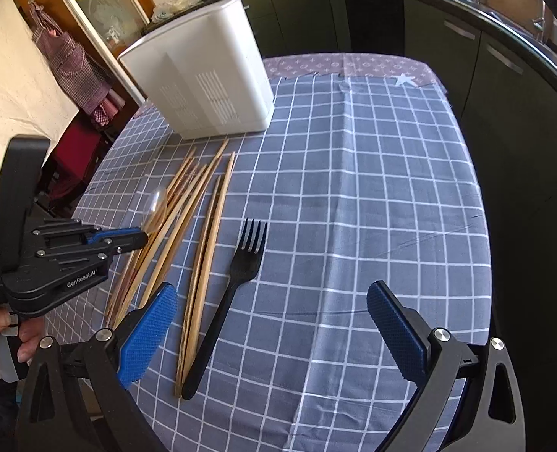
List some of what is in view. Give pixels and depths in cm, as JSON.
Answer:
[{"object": "spoon", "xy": [155, 210], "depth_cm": 25.6}, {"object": "holder", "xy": [210, 73], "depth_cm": 18.8}, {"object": "fork", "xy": [233, 286], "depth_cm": 19.4}, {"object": "table", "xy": [367, 199], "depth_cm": 19.8}]

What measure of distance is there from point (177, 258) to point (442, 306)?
9.65 inches

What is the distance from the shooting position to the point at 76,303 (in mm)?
232

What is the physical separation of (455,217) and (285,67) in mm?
339

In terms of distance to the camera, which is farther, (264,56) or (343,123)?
(264,56)

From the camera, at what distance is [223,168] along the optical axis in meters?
0.257

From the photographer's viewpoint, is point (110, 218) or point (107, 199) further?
point (107, 199)

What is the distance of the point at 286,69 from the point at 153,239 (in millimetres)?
326

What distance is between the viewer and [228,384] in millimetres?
158

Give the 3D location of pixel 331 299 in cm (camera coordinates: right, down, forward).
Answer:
(4.0, 5.6, 17.1)

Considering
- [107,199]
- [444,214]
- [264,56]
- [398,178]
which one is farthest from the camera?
[264,56]

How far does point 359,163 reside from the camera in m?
0.216

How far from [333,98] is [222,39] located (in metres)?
0.163

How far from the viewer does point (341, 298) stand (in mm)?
170

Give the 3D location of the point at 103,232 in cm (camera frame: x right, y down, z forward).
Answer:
(-16.2, 0.7, 17.5)

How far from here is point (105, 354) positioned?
0.052m

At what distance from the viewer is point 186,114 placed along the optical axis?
0.247m

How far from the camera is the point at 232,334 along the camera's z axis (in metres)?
0.177
